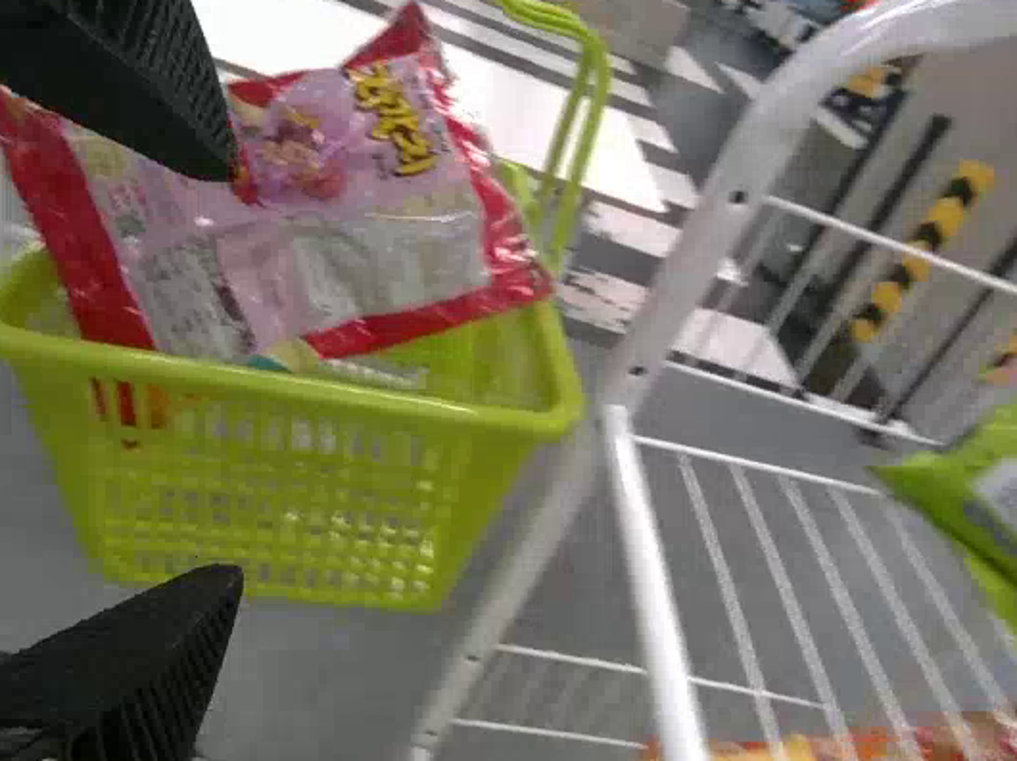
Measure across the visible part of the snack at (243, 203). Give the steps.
Real size ≈ 19.7 cm
Edge pixels: (45, 239), (490, 160)
Apparent size = √((490 − 45)² + (239 − 160)²) = 452 px
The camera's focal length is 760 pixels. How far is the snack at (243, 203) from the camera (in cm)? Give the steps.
Depth = focal length × real size / apparent size = 760 × 19.7 / 452 = 33.1 cm
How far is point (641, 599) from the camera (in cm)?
22.5
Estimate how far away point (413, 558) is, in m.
0.398
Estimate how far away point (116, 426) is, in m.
0.317
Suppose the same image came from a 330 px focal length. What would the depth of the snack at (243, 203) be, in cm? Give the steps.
Depth = focal length × real size / apparent size = 330 × 19.7 / 452 = 14.4 cm
